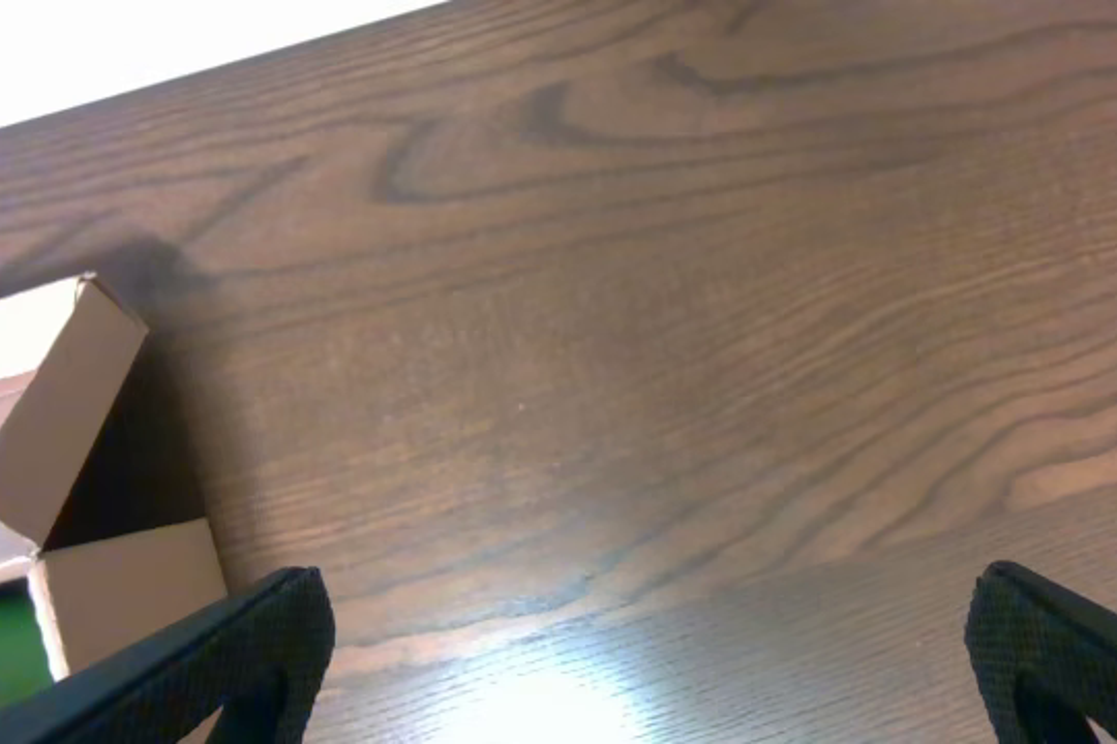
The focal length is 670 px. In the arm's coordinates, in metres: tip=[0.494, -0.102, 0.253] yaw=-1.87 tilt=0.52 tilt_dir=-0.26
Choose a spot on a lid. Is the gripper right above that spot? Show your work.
Lid: pixel (65, 333)
Where the gripper would land: (658, 482)
Gap right in the picture ~ -0.275 m
Gap up in the picture ~ 0.069 m
Picture right, in the arm's axes = (cos(yaw), sin(yaw)) = (cos(-1.87), sin(-1.87)) = (-0.295, -0.956)
Picture up, in the arm's axes = (-sin(yaw), cos(yaw)) = (0.956, -0.295)
Move = gap right * picture right + gap up * picture up = -0.275 * (-0.295, -0.956) + 0.069 * (0.956, -0.295) = (0.147, 0.243) m
Target = tip + move = (0.494, -0.102) + (0.147, 0.243) = (0.641, 0.141) m
Distance to move = sqrt(0.147**2 + 0.243**2) = 0.284 m
Lined up (within 0.02 m)? 0.284 >= 0.02, so no
